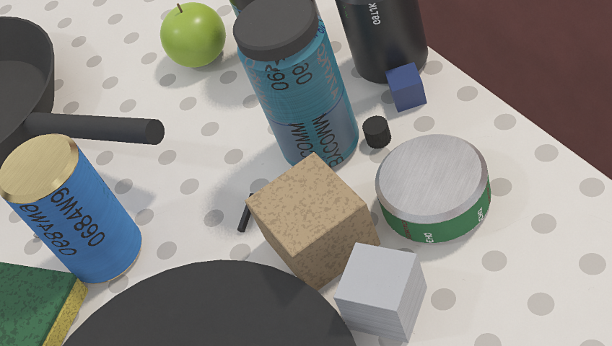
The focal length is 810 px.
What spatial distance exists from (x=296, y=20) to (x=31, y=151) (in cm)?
22.2

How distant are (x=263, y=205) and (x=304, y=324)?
0.093 metres

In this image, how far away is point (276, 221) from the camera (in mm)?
591

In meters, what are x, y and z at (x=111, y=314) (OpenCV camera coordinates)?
(-0.150, 0.110, 0.624)

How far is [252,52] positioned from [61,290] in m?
0.246

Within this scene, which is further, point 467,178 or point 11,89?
point 11,89

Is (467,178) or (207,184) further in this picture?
(207,184)

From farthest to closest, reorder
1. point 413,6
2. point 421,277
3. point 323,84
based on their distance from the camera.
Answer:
point 413,6
point 323,84
point 421,277

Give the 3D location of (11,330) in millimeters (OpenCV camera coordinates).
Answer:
(-229, 123, 630)

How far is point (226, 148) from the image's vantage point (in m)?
0.730

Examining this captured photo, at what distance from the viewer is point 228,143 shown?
2.405ft

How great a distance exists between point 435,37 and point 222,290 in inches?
30.86

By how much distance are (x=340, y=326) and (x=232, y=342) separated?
8.7 centimetres

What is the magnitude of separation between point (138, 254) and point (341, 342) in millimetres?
208

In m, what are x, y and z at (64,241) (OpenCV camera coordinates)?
(-0.185, 0.052, 0.619)

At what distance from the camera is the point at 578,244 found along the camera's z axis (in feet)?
1.888

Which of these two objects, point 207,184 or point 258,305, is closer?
point 258,305

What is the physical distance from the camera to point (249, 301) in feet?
1.985

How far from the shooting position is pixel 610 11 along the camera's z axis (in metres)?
0.867

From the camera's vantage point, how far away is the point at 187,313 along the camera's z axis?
2.024 feet

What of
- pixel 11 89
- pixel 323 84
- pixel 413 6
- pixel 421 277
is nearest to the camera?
pixel 421 277

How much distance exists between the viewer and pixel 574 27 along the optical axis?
0.943 metres

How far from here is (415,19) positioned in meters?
0.683
